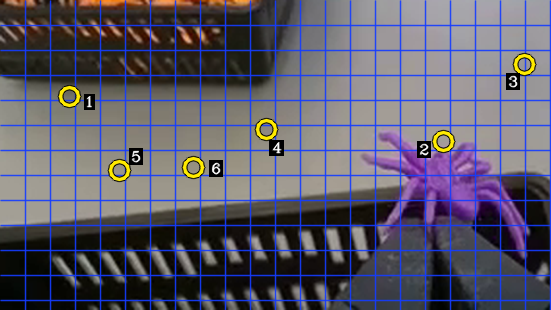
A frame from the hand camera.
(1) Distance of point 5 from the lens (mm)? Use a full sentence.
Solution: The scene depth at point 5 is 252 millimetres.
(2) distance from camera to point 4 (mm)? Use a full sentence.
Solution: Measured from the camera, point 4 is 249 millimetres away.
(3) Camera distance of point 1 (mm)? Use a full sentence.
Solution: The camera is separated from point 1 by 285 millimetres.
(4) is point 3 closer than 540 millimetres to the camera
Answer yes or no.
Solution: yes
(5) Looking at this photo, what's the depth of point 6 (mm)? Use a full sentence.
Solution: Looking through the camera, point 6 is about 245 millimetres away.
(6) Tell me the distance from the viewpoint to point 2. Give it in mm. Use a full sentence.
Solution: Point 2 has a depth from the camera of 227 millimetres.
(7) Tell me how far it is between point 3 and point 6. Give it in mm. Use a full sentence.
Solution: Going straight from point 3 to point 6 covers 136 millimetres.
